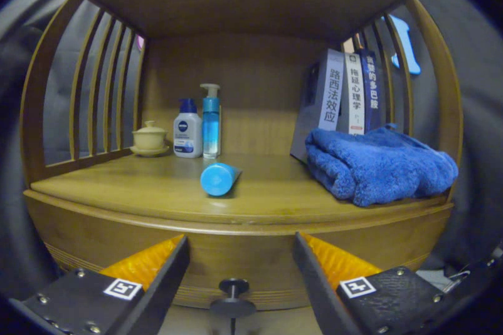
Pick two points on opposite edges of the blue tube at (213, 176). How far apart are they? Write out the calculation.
Physical size ≈ 3.4 cm
Endpoints: (202, 171), (233, 187)
Size in the image = √((233 - 202)² + (187 - 171)²) = 35 px
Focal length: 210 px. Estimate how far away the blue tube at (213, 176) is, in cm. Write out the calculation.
Distance = focal length · physical size / size in the image = 210 · 3.4 / 35 = 20.4 cm
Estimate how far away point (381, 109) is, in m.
0.32
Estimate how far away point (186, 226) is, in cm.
15.0
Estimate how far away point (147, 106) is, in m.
0.49
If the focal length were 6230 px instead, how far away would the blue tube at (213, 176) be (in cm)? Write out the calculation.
Distance = focal length · physical size / size in the image = 6230 · 3.4 / 35 = 605.2 cm
